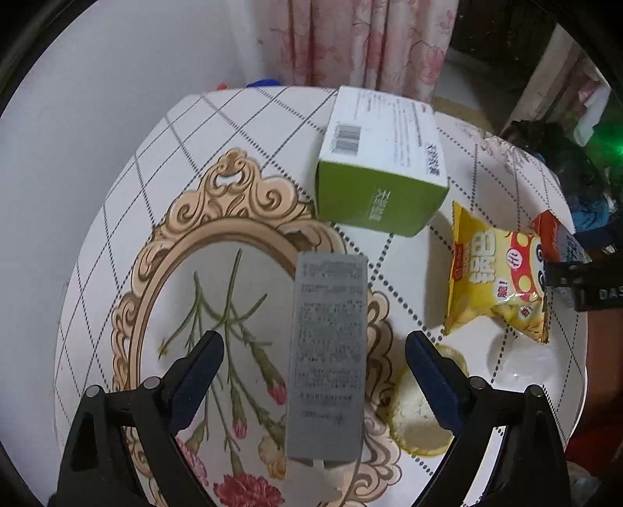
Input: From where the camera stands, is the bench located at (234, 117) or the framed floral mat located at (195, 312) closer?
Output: the framed floral mat
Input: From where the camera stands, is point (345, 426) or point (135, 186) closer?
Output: point (345, 426)
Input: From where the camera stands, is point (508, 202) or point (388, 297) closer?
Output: point (388, 297)
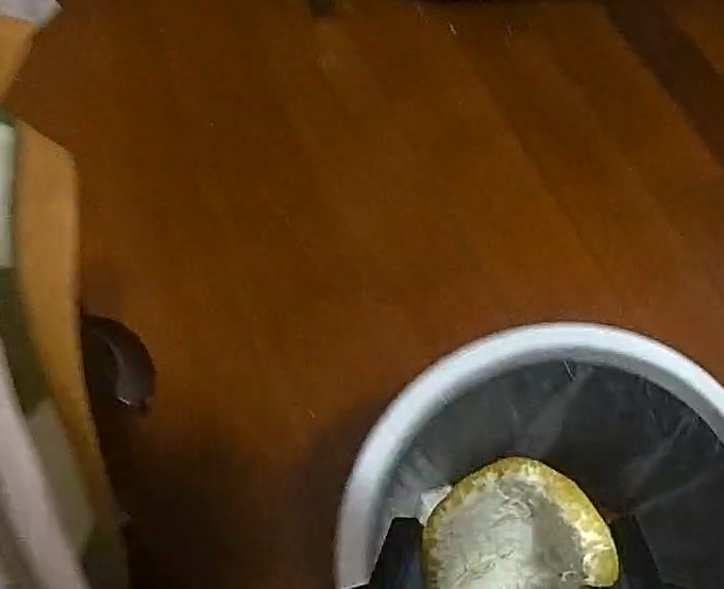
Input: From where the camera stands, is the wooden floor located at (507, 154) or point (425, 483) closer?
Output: point (425, 483)
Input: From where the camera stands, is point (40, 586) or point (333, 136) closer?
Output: point (40, 586)
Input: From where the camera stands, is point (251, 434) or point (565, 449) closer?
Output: point (565, 449)
